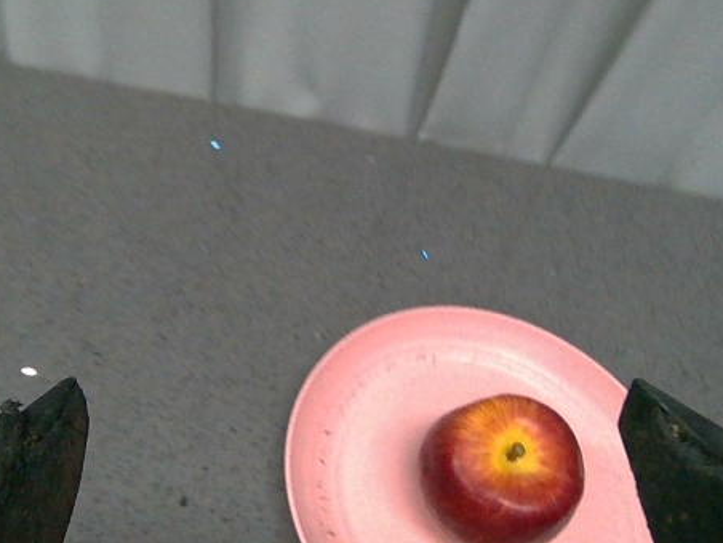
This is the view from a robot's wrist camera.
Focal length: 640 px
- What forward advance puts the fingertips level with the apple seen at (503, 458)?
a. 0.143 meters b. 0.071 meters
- a
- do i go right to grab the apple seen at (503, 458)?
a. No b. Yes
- b
